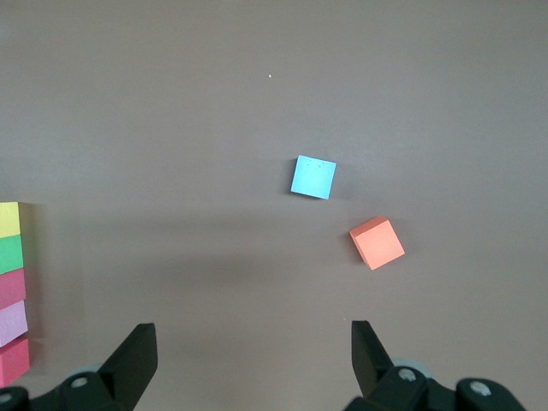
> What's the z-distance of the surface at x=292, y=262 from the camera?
~59.9 cm.
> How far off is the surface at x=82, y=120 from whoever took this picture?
~58.7 cm.
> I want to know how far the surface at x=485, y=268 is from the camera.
~59.2 cm.
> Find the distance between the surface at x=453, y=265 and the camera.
~59.3 cm.
